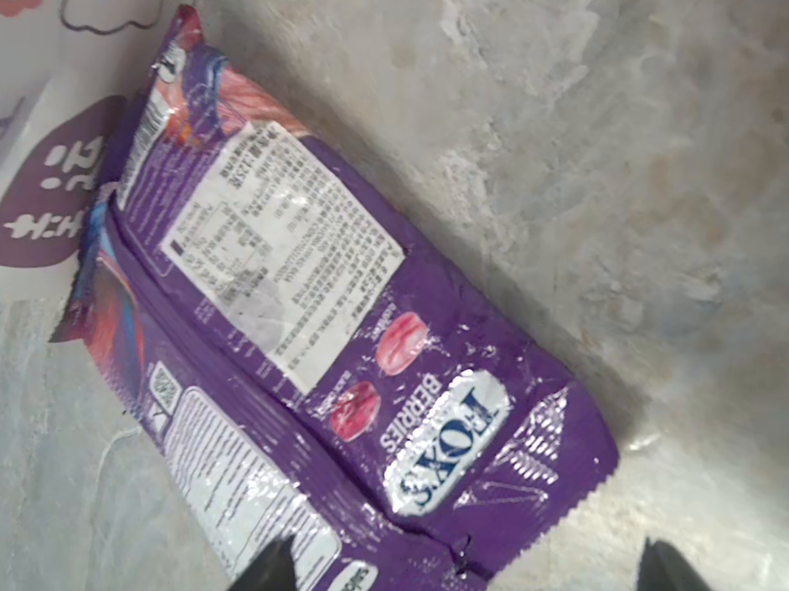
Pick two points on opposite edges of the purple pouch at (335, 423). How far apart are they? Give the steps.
Physical size: about 16.5 cm
Edge pixels: (101, 183), (487, 578)
Apparent size = sqrt((487 - 101)^2 + (578 - 183)^2) = 552 px
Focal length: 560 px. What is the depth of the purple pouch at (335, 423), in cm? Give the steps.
Distance = focal length * physical size / apparent size = 560 * 16.5 / 552 = 16.7 cm
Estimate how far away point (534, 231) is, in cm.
14.0
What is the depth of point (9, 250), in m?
0.18
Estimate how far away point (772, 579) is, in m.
0.12
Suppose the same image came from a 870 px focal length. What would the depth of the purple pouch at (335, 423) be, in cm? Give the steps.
Distance = focal length * physical size / apparent size = 870 * 16.5 / 552 = 26.0 cm
